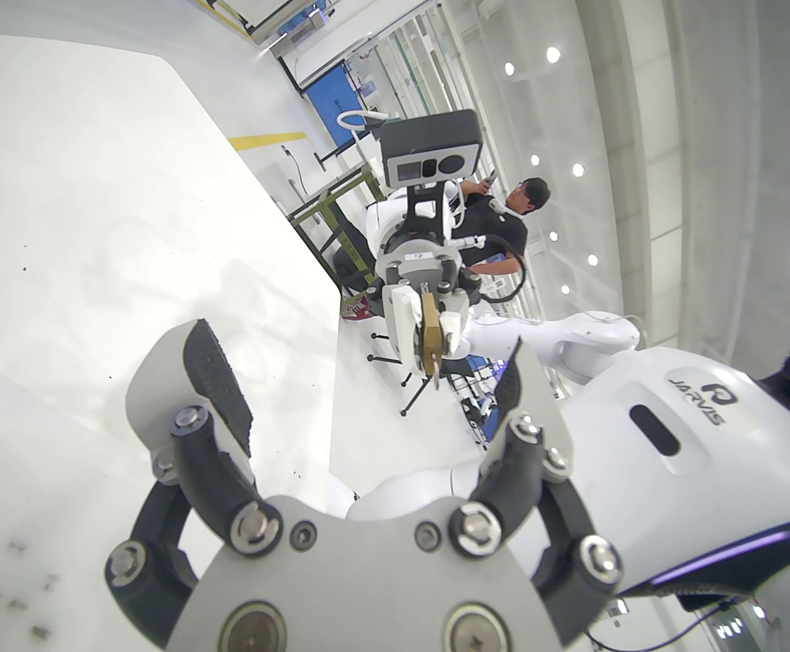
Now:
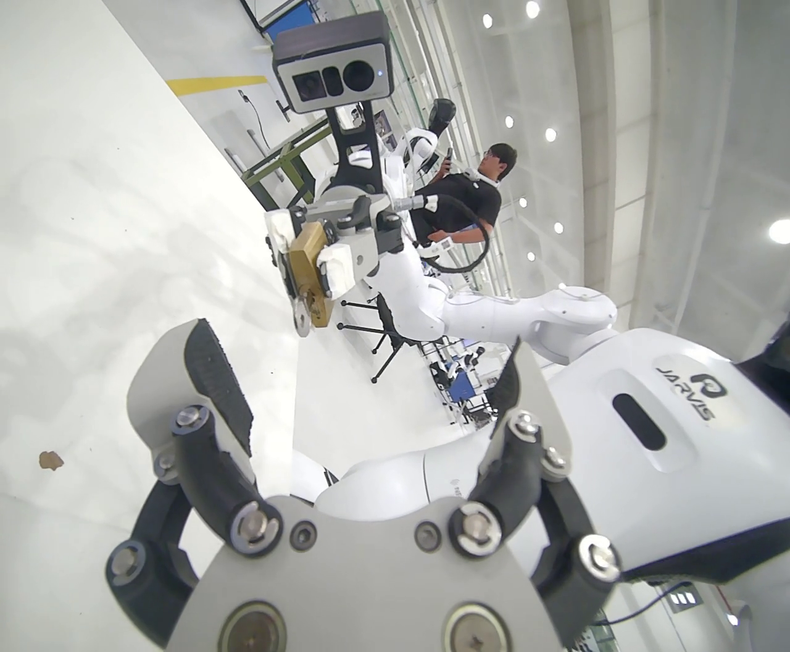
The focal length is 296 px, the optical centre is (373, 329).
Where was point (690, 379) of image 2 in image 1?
[701, 388]
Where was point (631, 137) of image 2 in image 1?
[661, 168]
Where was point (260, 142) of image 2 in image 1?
[299, 190]
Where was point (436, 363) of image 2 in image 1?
[467, 399]
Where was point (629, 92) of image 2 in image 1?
[655, 126]
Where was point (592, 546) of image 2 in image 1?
on the gripper
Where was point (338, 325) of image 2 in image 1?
[368, 356]
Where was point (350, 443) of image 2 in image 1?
[379, 475]
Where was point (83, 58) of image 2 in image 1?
[171, 127]
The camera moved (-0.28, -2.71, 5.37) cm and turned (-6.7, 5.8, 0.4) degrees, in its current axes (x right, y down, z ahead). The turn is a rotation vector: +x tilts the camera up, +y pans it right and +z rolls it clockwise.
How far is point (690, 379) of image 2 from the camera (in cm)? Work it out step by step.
In image 1: (701, 388)
Lens distortion: too large to triangulate
Depth by eye: about 29.3 cm
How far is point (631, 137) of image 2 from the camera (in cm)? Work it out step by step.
In image 1: (661, 168)
Lens distortion: too large to triangulate
Depth by eye: about 322.3 cm
